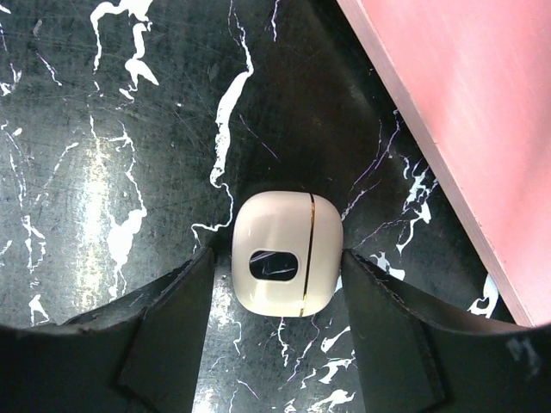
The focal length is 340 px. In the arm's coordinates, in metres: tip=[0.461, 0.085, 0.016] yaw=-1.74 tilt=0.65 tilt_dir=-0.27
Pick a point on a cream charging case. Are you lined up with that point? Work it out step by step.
Cream charging case: pixel (287, 232)
Spot straight below the gripper: (274, 254)
Gap right in the image ≈ 0.005 m
Gap up in the image ≈ 0.015 m
Image right, in the arm's axes = (cos(yaw), sin(yaw)) = (cos(-1.74), sin(-1.74)) = (-0.168, -0.986)
Image up, in the arm's axes = (-sin(yaw), cos(yaw)) = (0.986, -0.168)
Move = gap right · image right + gap up · image up = 0.005 · (-0.168, -0.986) + 0.015 · (0.986, -0.168) = (0.014, -0.007) m
Target = tip + move = (0.461, 0.085) + (0.014, -0.007) = (0.475, 0.078) m
Length of the move = √(0.014² + (-0.007)²) = 0.016 m
Lined up (within 0.02 m)? 0.016 < 0.02, so yes
